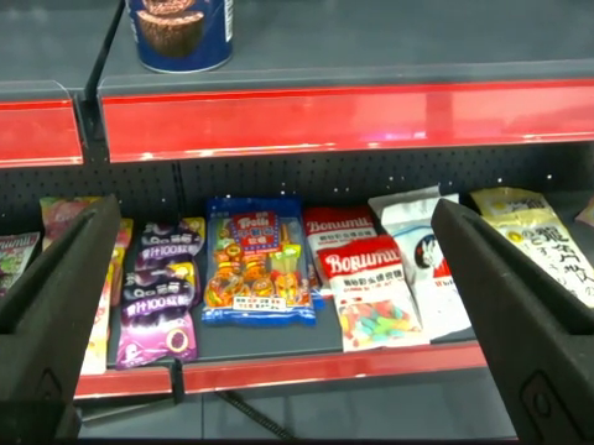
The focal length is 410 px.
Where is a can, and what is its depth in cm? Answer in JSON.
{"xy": [181, 26], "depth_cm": 24.1}
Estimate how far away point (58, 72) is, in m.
0.267
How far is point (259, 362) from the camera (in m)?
0.552
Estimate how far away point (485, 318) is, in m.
0.101
